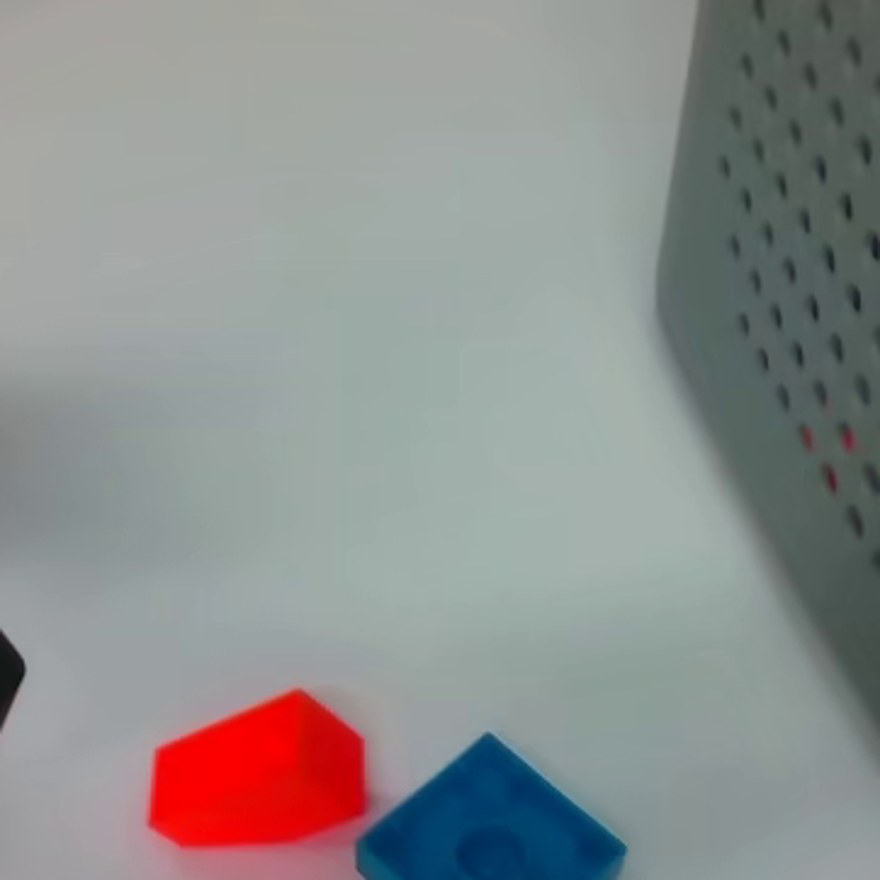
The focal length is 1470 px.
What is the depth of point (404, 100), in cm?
39.8
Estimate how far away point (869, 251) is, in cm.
23.4
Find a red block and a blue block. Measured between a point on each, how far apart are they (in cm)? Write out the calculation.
Red block: pixel (275, 771), depth ≈ 24.1 cm
Blue block: pixel (492, 861), depth ≈ 24.1 cm
Difference across the image ≈ 3.8 cm
Depth difference = 24.1 - 24.1 = 0.0 cm
Straight-line distance = √(difference across the image² + depth difference²) = √(3.8² + 0.0²) = 3.8 cm
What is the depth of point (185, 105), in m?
0.393
